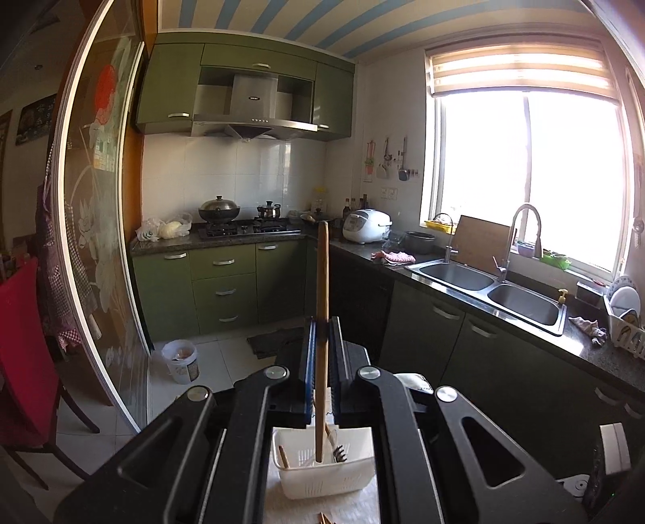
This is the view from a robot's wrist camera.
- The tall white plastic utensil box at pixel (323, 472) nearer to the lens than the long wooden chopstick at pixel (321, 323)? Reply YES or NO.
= NO.
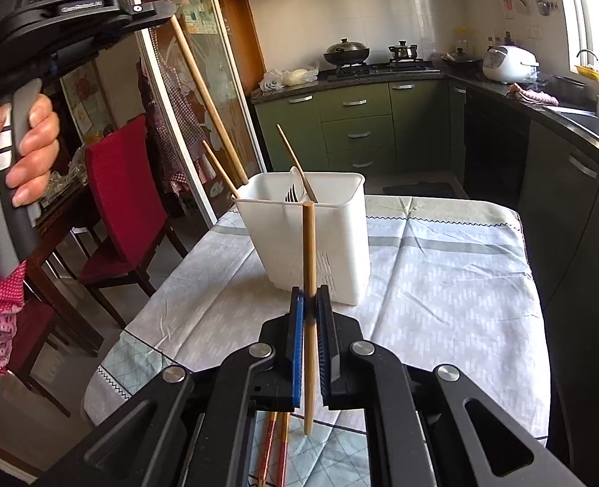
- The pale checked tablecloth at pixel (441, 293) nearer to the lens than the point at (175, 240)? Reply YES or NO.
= YES.
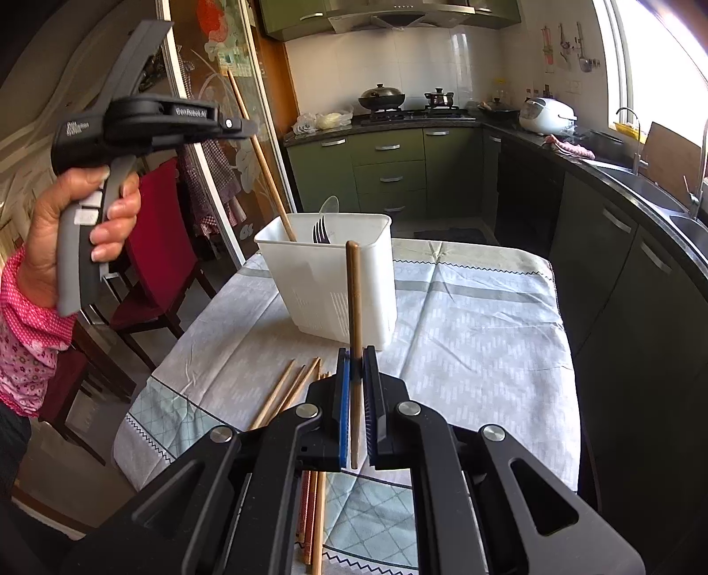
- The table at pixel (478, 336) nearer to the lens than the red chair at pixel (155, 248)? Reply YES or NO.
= YES.
